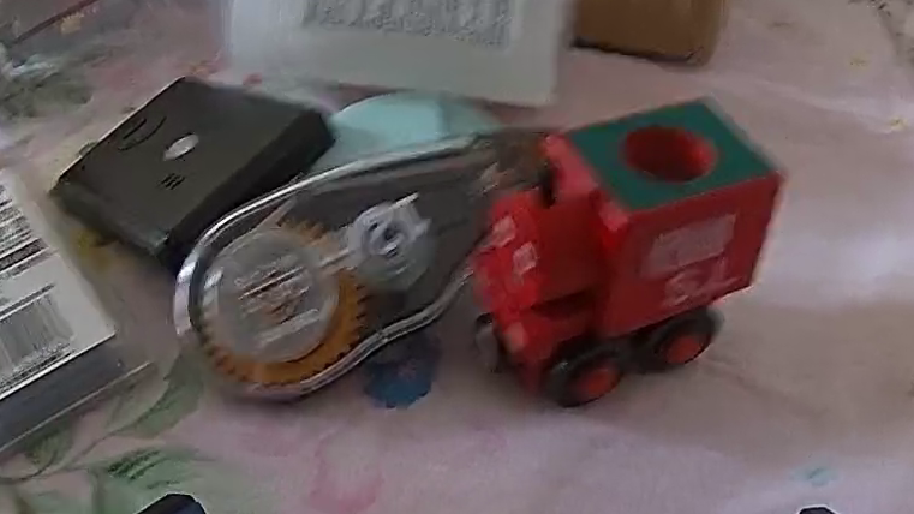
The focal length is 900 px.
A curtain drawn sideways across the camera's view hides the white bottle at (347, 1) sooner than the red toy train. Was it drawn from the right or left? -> Left.
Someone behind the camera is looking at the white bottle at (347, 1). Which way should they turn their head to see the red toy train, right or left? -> Right.
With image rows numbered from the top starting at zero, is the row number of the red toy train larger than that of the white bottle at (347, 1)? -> Yes.
